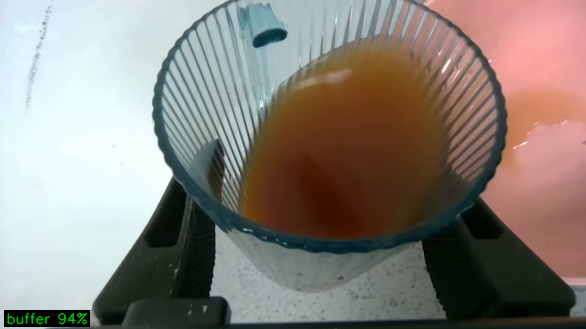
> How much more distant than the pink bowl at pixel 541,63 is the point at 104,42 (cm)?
In this image, the point at 104,42 is behind the pink bowl at pixel 541,63 by roughly 4.9 centimeters.
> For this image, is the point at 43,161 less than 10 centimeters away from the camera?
nope
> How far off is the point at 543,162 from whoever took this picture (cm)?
The camera's distance to the point at 543,162 comes out to 16.7 centimeters.
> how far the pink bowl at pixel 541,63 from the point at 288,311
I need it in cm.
The Euclidean distance from the pink bowl at pixel 541,63 to the point at 288,311 measures 29.4 centimeters.
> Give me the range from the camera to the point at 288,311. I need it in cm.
The picture puts the point at 288,311 at a depth of 31.0 centimeters.
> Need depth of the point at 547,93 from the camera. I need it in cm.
The z-distance from the camera to the point at 547,93 is 16.8 centimeters.
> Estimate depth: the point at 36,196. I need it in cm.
Seen from the camera, the point at 36,196 lies at a depth of 34.5 centimeters.
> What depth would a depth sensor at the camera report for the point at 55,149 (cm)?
The point at 55,149 lies at roughly 29.0 centimeters from the camera.
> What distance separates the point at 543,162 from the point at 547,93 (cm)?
Measured in 3D, the distance from the point at 543,162 to the point at 547,93 is 4.0 centimeters.
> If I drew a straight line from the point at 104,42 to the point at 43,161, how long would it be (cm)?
The estimated distance from the point at 43,161 to the point at 104,42 is 16.7 centimeters.
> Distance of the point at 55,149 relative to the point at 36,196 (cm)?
The point at 36,196 and the point at 55,149 sit about 10.2 centimeters from each other.
